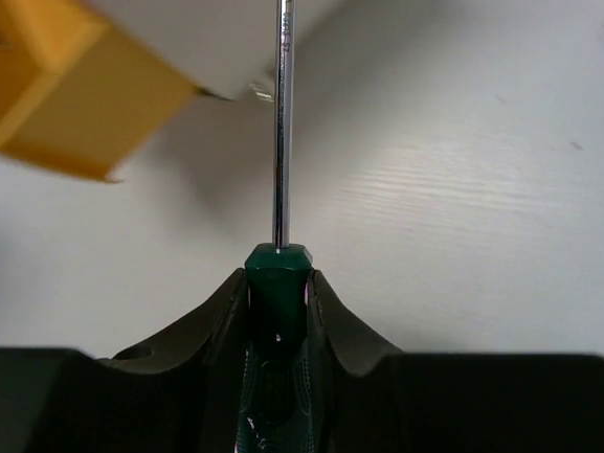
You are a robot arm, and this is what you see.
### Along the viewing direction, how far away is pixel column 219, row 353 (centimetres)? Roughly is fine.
8 cm

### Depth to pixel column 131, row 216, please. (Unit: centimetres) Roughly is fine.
37 cm

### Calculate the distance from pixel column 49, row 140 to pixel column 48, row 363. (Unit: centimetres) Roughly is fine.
20 cm

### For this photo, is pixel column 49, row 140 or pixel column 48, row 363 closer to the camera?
Pixel column 48, row 363

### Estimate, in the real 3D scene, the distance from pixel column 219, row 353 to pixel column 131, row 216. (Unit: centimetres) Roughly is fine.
32 cm

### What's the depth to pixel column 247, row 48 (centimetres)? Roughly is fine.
22 cm

